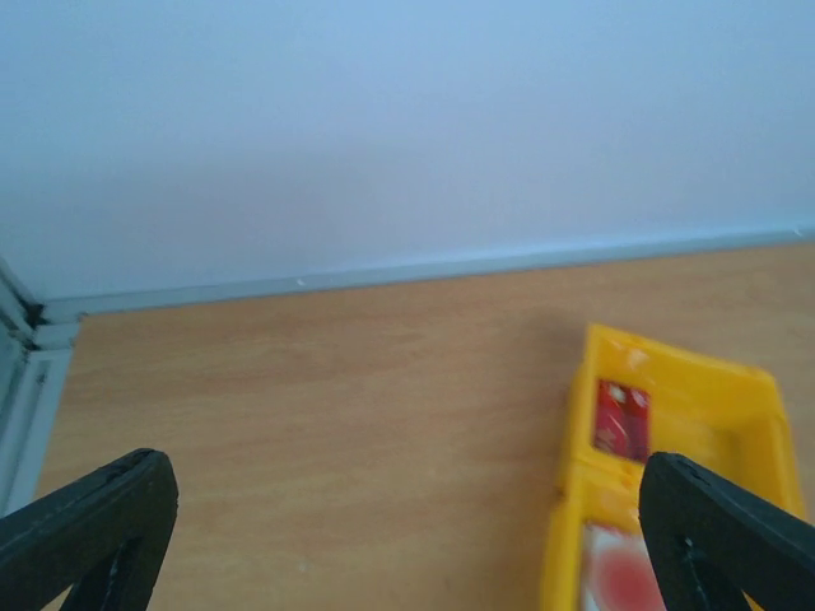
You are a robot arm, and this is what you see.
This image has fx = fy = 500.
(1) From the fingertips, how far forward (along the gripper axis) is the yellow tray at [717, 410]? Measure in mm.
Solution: 262 mm
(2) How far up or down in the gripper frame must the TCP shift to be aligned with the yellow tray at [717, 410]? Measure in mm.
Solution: down: 188 mm
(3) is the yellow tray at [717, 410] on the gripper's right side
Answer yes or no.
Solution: yes
